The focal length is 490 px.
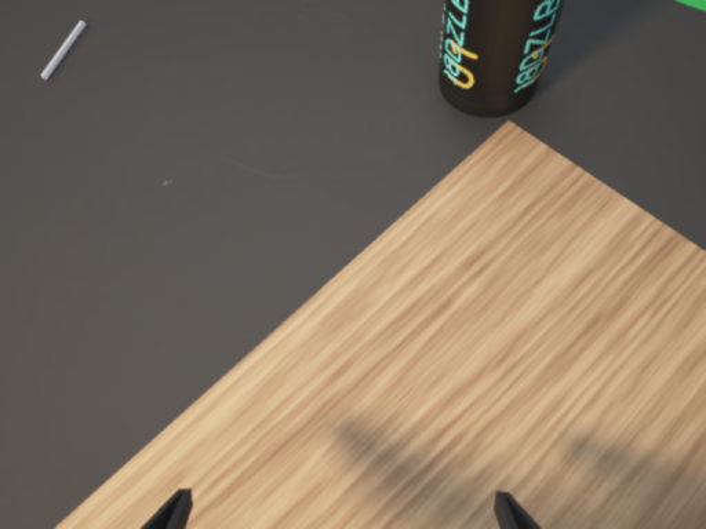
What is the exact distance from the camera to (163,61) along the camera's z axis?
10.58 inches

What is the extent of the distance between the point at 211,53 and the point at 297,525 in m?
0.236

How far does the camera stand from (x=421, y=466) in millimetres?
173

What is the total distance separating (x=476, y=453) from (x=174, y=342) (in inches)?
4.93

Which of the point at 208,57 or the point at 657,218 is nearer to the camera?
the point at 657,218

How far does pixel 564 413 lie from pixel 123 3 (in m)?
0.321

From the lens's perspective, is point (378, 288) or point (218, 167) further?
point (218, 167)

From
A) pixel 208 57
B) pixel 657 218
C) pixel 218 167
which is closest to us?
pixel 657 218

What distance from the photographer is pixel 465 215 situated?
0.695ft

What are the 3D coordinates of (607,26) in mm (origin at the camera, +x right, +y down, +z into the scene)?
(129, -121, 249)

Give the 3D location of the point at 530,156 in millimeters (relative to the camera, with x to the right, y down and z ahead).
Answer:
(80, -49, 221)

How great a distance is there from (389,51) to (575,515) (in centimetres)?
22.3

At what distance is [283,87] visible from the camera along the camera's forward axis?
0.253 m

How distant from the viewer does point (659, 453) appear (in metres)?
0.167

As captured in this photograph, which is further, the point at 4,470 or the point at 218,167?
the point at 218,167

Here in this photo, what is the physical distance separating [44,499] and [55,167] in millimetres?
154

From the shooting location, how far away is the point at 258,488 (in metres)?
0.175

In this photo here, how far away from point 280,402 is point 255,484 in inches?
1.15

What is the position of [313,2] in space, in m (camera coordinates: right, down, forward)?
(-0.022, -0.149, 0.277)

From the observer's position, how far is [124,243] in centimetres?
22.3

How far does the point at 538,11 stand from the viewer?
181mm

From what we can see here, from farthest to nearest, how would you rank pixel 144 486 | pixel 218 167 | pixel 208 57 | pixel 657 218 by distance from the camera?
pixel 208 57 > pixel 218 167 > pixel 657 218 > pixel 144 486

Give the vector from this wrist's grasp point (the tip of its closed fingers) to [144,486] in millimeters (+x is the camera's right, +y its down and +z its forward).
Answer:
(-74, 18, 46)

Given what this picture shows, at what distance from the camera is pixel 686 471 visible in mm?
164

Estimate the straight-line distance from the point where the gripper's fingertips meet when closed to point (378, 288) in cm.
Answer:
8.8

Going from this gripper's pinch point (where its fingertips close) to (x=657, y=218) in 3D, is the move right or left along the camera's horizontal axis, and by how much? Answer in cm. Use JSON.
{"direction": "right", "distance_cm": 12.9}
